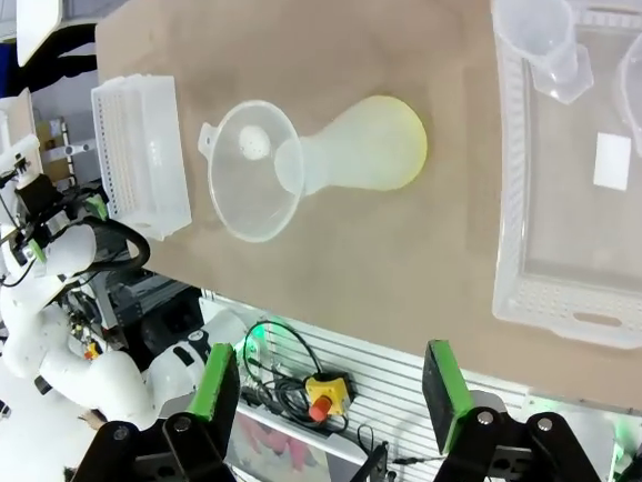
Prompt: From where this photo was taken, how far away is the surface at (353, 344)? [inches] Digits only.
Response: 30.3

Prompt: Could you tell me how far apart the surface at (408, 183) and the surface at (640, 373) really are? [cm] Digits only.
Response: 35.8

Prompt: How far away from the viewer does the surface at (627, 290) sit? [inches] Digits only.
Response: 13.0

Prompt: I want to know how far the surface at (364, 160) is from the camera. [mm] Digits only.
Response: 340

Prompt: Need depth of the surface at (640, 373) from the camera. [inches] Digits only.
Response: 13.1

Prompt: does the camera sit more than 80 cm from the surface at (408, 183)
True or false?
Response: false

